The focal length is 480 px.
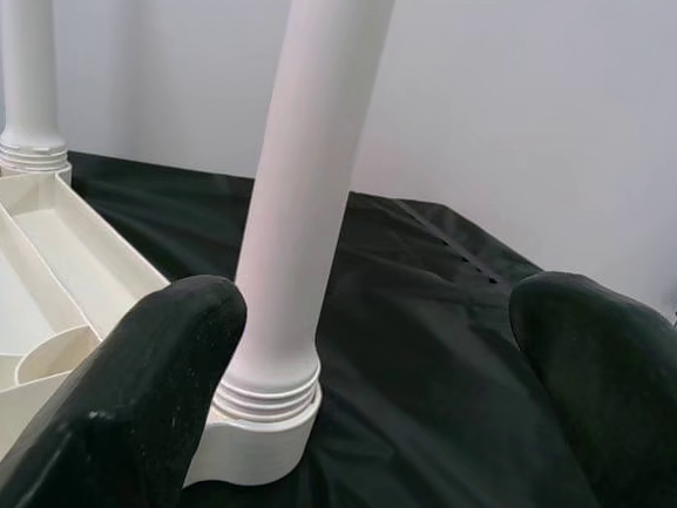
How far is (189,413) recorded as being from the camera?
2.90 inches

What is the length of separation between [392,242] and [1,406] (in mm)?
451

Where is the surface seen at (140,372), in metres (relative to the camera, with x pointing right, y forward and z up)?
(-0.026, 0.061, -0.015)

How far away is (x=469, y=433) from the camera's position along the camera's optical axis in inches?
10.64

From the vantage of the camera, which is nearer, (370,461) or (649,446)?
(649,446)

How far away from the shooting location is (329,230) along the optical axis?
18.2 centimetres

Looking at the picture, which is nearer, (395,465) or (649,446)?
(649,446)

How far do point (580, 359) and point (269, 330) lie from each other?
0.426ft

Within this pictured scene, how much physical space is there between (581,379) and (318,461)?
0.176m

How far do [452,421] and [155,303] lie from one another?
24.1 centimetres

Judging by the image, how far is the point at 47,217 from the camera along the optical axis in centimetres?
39.5

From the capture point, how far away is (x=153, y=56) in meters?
0.551

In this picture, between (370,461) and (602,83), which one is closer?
(370,461)

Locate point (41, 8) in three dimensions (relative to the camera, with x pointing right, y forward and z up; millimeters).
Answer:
(-237, 375, 196)

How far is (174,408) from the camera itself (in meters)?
0.067

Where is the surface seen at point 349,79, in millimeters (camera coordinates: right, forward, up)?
(4, 163, 61)

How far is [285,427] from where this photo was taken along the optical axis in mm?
195

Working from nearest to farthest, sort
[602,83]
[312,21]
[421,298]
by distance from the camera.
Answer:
1. [312,21]
2. [421,298]
3. [602,83]

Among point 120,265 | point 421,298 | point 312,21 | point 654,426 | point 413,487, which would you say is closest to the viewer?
point 654,426

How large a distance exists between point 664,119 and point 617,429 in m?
0.940

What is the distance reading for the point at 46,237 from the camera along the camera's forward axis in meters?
0.360

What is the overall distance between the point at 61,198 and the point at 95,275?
0.120 metres

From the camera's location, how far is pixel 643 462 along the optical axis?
6.5cm
